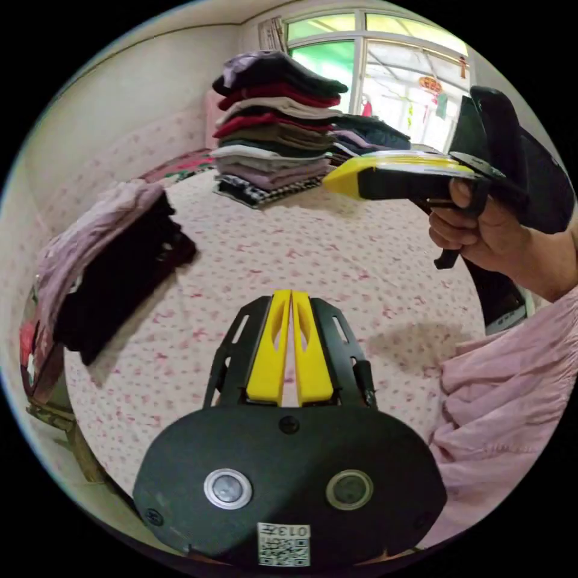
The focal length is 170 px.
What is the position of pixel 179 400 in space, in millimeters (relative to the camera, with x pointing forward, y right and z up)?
(184, -163, -155)

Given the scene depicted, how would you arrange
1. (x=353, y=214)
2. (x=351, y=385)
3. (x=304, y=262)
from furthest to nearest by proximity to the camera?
(x=353, y=214)
(x=304, y=262)
(x=351, y=385)

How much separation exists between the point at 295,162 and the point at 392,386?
0.60m

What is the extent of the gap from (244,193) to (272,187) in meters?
0.08

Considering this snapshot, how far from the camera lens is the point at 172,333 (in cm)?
23.9

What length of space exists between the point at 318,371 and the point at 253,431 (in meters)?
0.04

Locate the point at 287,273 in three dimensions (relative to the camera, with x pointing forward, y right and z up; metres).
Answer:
(0.312, -0.009, 0.037)

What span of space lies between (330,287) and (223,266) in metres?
0.21

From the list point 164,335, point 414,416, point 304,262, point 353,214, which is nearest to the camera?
point 414,416

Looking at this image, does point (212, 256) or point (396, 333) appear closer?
point (396, 333)

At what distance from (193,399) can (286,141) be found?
0.57 meters

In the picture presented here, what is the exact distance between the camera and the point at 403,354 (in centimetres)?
22.9

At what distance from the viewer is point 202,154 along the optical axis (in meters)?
1.38

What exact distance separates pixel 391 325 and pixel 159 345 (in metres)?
0.39

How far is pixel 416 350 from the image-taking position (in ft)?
0.76

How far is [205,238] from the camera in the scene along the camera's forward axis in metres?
0.37

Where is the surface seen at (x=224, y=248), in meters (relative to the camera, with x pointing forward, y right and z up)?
(0.348, -0.149, 0.096)

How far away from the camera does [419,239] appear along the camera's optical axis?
401 mm

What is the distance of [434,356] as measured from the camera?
0.740 ft

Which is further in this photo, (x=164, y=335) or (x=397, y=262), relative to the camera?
(x=397, y=262)

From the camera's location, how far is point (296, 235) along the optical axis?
1.228 ft

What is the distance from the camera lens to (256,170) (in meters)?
0.40

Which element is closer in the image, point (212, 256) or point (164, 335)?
point (164, 335)
